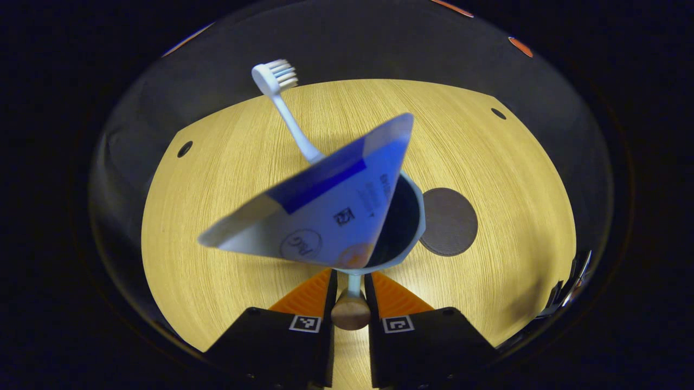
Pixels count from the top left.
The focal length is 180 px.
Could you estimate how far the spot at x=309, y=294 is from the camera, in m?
0.096 meters
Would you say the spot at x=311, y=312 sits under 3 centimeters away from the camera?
no
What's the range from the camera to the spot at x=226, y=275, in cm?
16.9 centimeters
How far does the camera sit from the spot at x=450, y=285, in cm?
15.9 centimeters
